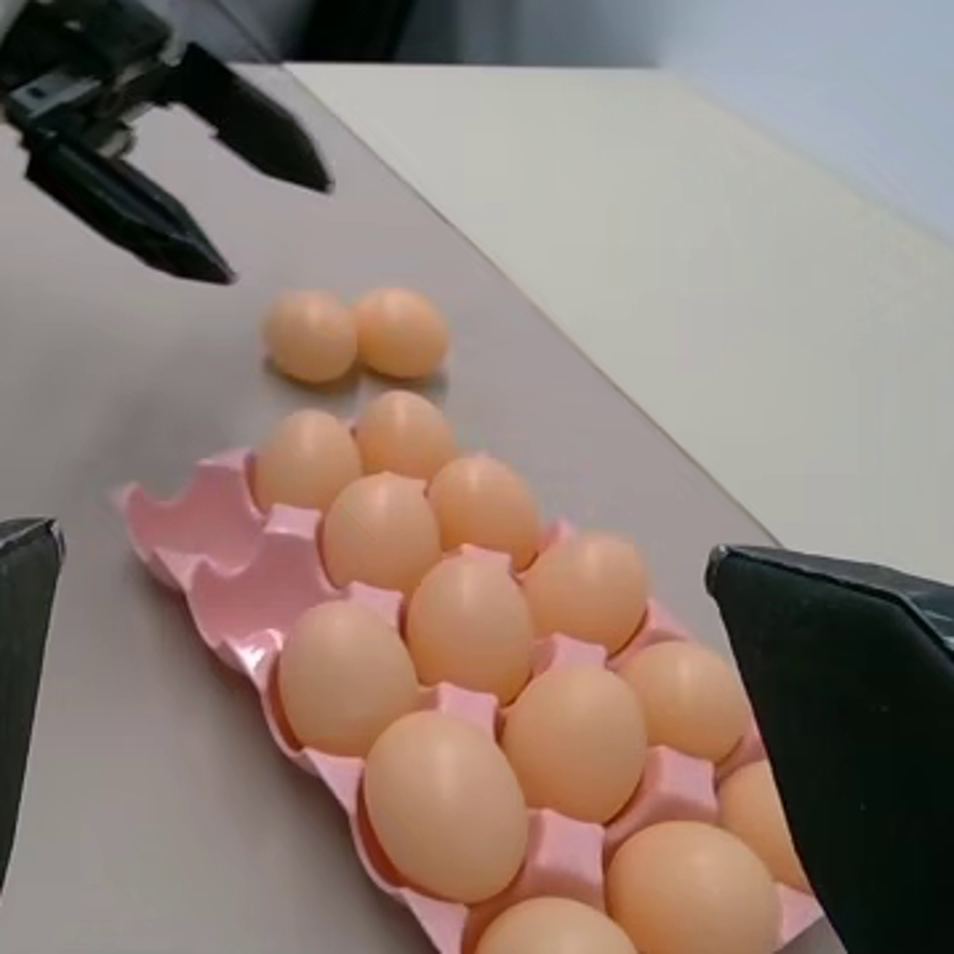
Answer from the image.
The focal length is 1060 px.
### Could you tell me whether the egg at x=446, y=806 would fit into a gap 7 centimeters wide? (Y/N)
Y.

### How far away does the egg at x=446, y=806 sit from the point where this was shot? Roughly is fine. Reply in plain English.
About 26 centimeters from the camera.

